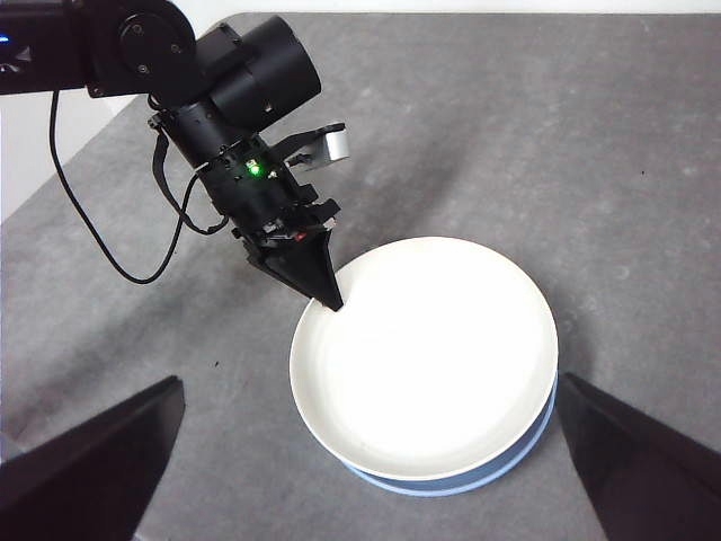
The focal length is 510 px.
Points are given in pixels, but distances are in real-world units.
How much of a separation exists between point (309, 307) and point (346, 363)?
0.06m

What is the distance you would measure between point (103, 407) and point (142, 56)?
13.66 inches

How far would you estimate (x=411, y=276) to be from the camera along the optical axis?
0.42 metres

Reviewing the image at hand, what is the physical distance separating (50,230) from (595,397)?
76.9cm

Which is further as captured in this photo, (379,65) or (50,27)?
(379,65)

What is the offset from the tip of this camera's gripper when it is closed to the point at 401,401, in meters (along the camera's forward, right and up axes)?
(0.261, 0.023, -0.071)

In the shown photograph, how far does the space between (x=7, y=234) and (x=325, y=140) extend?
57.8cm

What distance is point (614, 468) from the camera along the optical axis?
0.10 metres

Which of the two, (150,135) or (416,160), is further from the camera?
(150,135)

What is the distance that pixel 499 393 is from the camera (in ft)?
1.19

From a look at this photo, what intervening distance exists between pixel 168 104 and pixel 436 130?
0.36 metres

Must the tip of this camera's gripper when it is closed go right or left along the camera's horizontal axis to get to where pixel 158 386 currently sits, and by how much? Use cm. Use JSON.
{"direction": "left", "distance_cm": 4.9}

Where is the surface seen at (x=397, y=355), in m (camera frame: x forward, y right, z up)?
(0.404, 0.022, -0.069)

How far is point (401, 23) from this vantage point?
0.80m

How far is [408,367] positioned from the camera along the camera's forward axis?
1.302 feet

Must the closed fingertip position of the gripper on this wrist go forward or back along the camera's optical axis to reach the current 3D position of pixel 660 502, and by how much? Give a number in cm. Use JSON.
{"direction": "back", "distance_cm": 3.9}

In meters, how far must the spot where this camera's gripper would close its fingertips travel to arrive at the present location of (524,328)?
0.28

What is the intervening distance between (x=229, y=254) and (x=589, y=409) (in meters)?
0.52

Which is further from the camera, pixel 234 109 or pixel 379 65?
pixel 379 65

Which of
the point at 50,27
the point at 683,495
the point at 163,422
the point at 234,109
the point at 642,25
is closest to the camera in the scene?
the point at 683,495

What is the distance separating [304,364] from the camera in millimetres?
401

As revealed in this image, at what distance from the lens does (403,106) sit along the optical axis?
66.7 cm

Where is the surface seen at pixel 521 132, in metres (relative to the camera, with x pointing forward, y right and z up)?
(0.582, 0.173, 0.156)

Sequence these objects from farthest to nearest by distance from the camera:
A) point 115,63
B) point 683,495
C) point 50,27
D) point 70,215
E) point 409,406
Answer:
point 70,215, point 409,406, point 115,63, point 50,27, point 683,495

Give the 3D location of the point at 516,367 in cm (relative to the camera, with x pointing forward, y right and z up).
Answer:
(36.7, 10.6, -7.2)

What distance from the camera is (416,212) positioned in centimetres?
55.0

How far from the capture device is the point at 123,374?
516 mm
